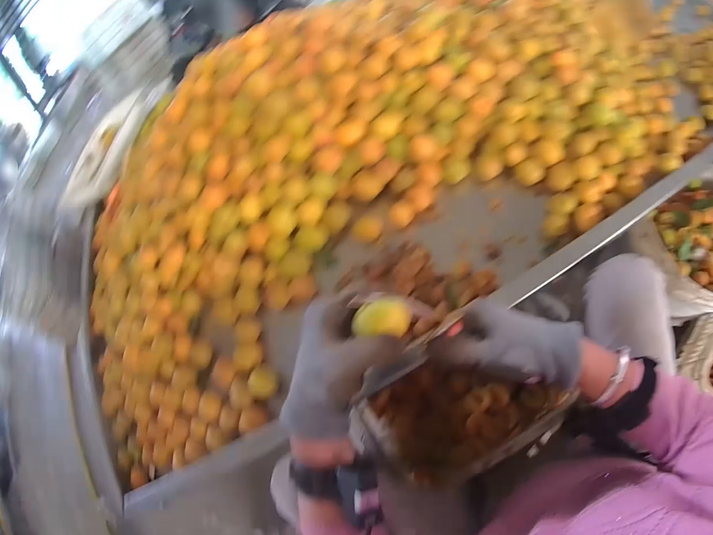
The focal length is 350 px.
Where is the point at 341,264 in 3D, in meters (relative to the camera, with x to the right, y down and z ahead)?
(-0.022, -0.005, 0.536)

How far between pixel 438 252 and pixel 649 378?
1.053ft

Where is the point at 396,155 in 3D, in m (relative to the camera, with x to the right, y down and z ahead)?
(0.055, -0.169, 0.512)

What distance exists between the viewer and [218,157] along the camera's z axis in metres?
0.520

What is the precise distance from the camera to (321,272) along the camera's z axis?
1.751ft

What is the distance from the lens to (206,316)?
1.799 ft

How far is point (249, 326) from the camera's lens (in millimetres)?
516

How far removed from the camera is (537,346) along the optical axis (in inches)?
10.26

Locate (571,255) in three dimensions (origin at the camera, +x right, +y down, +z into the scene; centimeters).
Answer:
(26.6, -1.5, 38.2)

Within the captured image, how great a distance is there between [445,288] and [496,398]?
0.223 m

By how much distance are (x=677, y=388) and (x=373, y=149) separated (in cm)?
49.8

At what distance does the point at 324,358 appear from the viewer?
0.900 ft

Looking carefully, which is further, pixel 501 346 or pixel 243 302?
pixel 243 302

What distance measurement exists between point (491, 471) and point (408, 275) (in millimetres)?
318

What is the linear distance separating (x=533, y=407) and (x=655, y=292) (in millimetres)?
294

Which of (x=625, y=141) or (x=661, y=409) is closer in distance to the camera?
(x=661, y=409)

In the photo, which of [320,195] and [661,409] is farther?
[320,195]

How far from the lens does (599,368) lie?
0.797ft

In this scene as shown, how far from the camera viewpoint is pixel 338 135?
1.700ft

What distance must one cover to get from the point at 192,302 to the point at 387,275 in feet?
1.127

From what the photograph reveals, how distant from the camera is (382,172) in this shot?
515 millimetres
